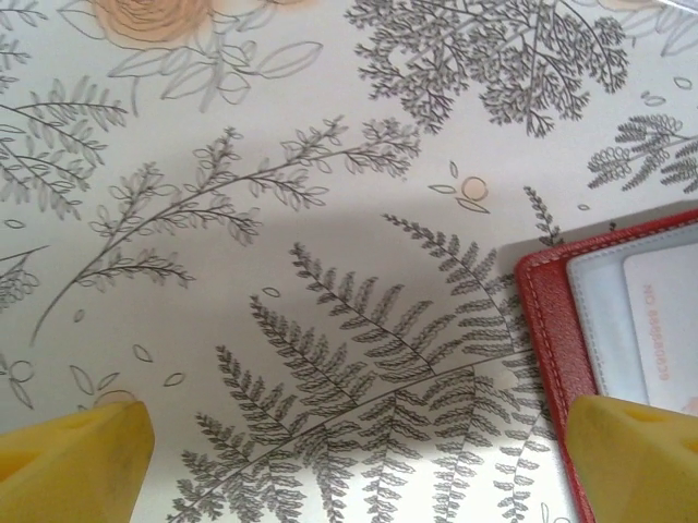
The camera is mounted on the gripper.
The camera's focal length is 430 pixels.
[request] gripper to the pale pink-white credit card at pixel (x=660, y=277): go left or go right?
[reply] Right.
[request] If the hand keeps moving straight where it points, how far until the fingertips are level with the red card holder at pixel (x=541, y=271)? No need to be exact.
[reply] 4cm.
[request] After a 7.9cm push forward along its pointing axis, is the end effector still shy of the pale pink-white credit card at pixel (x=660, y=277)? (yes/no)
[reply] No.
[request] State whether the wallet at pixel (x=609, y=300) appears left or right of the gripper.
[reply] Right.
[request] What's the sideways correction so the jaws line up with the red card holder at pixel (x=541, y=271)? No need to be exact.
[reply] Right by 5cm.
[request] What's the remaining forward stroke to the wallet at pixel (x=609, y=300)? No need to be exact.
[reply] 4cm.
